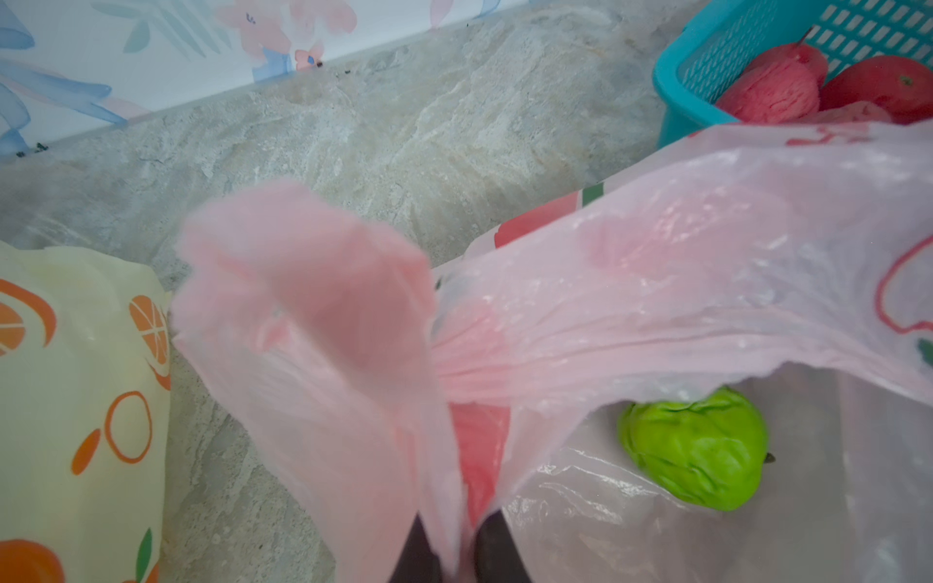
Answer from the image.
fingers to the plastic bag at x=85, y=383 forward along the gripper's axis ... 5.9 cm.
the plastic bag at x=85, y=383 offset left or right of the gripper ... Left 17.8 cm.
